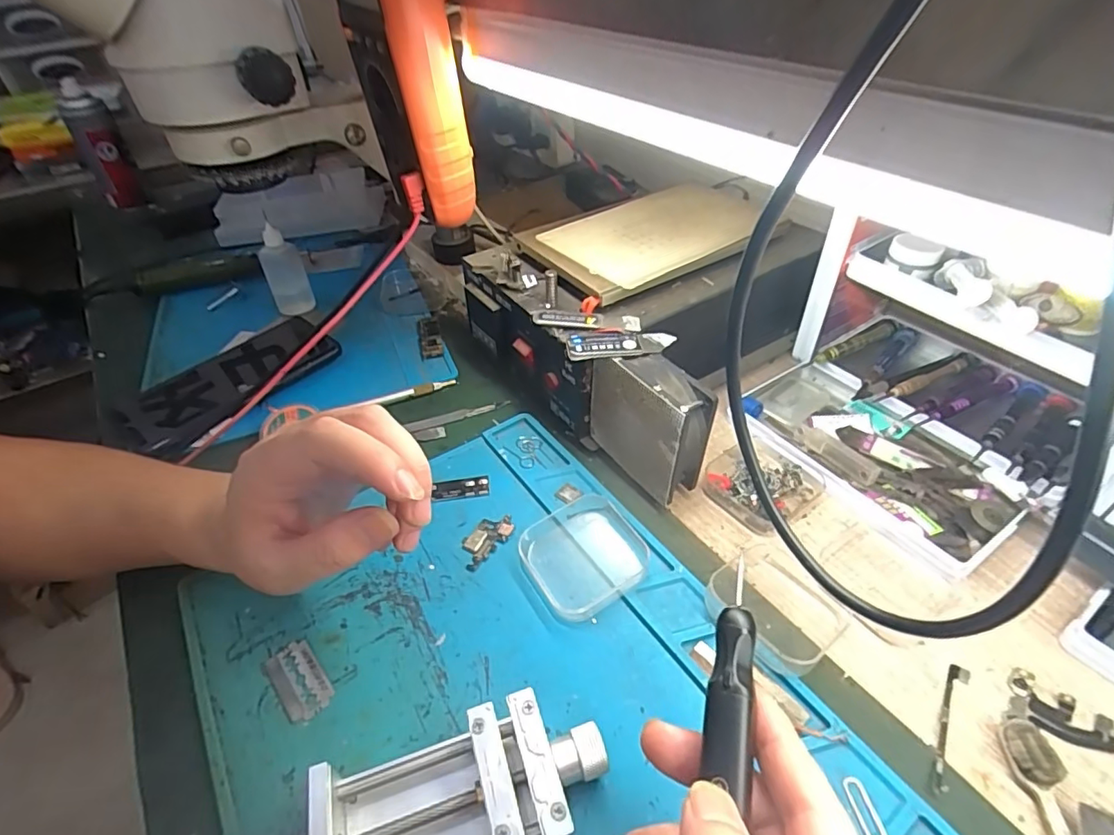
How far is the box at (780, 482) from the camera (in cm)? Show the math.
Edge pixels: (716, 456), (803, 516)
Actual span: about 7.0 cm
Span in pixels = sqrt((803 - 716)^2 + (516 - 456)^2) = 106 px
Focal length: about 550 px
Distance from the camera = focal length * actual span / span in pixels = 550 * 7.0 / 106 = 36.3 cm
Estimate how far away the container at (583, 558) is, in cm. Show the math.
Edge pixels: (538, 590), (630, 524)
Actual span: about 6.7 cm
Span in pixels = sqrt((630 - 538)^2 + (590 - 524)^2) = 113 px
Distance from the camera = focal length * actual span / span in pixels = 550 * 6.7 / 113 = 32.6 cm
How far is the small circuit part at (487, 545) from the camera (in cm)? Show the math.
Edge pixels: (466, 568), (513, 524)
Actual span: about 4.0 cm
Span in pixels = sqrt((513 - 466)^2 + (568 - 524)^2) = 64 px
Distance from the camera = focal length * actual span / span in pixels = 550 * 4.0 / 64 = 34.4 cm
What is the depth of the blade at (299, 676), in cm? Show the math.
Edge pixels: (282, 648), (316, 715)
Actual span: about 3.9 cm
Span in pixels = sqrt((316 - 282)^2 + (715 - 648)^2) = 75 px
Distance from the camera = focal length * actual span / span in pixels = 550 * 3.9 / 75 = 28.6 cm
